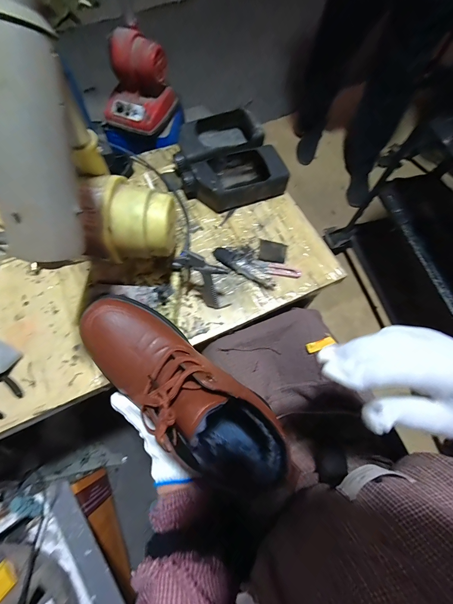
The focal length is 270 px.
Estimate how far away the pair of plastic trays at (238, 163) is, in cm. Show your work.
Edge pixels: (183, 189), (282, 160)
Physical span ≈ 24.3 cm
Apparent span = √((282 − 183)² + (189 − 160)²) = 103 px
Depth = focal length × physical span / apparent span = 270 × 24.3 / 103 = 63.7 cm
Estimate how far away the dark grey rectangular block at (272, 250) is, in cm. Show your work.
Edge pixels: (258, 249), (286, 253)
Physical span ≈ 6.1 cm
Apparent span = √((286 − 258)² + (253 − 249)²) = 28 px
Depth = focal length × physical span / apparent span = 270 × 6.1 / 28 = 58.8 cm
